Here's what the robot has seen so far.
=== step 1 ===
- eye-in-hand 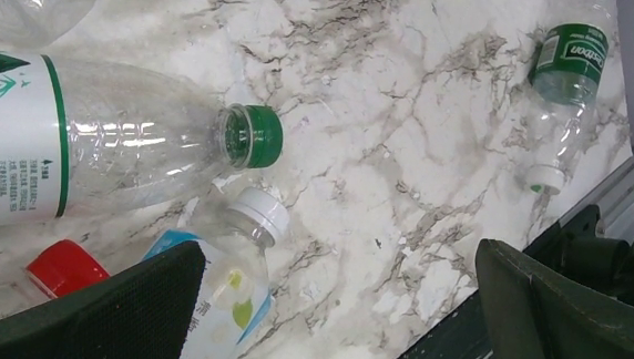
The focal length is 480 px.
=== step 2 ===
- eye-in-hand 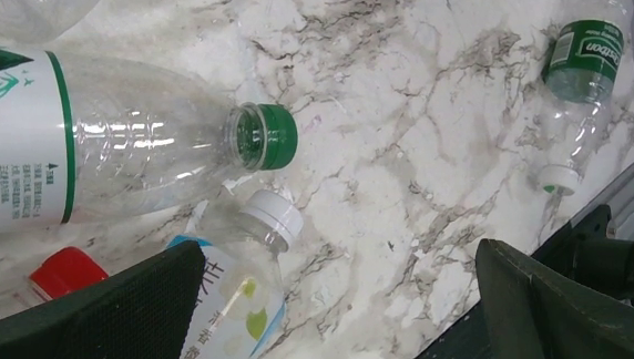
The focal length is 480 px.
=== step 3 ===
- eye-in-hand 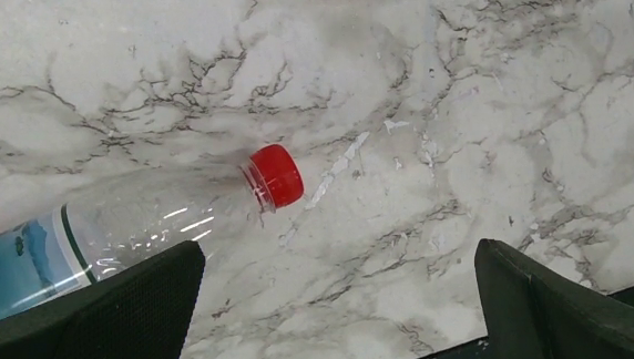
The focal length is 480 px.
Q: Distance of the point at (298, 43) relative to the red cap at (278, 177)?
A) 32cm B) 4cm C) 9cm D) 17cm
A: C
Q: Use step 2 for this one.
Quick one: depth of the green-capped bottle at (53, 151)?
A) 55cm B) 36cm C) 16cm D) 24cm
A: C
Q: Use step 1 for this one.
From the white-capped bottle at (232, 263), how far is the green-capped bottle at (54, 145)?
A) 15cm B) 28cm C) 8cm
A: C
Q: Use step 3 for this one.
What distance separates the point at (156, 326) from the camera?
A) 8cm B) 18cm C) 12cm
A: C
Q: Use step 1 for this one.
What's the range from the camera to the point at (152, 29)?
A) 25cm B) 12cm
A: A
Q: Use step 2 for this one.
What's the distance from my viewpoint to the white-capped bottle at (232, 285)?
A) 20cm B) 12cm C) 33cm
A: A
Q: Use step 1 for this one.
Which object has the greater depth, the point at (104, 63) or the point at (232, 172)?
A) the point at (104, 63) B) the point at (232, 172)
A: B
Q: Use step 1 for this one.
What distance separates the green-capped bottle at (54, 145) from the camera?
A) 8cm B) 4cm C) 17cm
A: C
